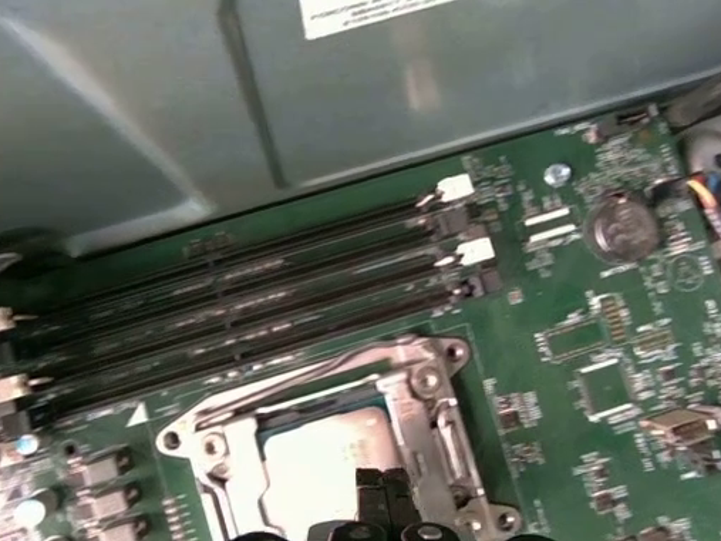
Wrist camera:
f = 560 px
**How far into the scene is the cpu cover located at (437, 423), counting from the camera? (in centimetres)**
17.8 cm

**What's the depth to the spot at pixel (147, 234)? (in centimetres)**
18.2 cm

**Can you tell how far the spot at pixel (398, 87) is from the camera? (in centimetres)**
12.2 cm

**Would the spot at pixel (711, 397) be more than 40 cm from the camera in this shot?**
No

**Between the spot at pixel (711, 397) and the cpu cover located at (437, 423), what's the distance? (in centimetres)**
9.5 cm

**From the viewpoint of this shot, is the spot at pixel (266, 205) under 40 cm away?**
Yes

